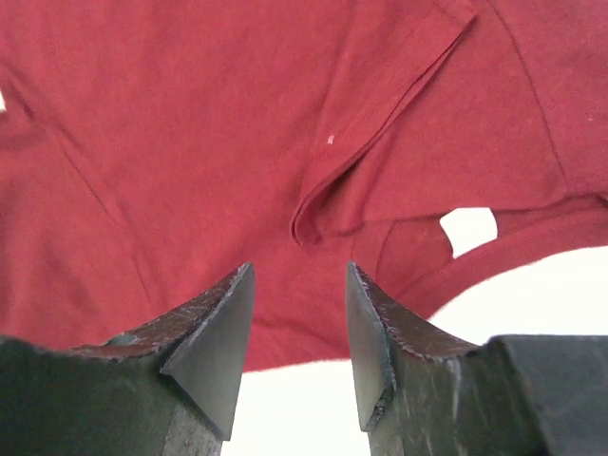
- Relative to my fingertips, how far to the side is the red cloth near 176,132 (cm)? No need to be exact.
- left: 9 cm
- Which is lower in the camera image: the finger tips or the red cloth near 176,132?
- the finger tips
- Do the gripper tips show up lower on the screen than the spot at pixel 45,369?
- no
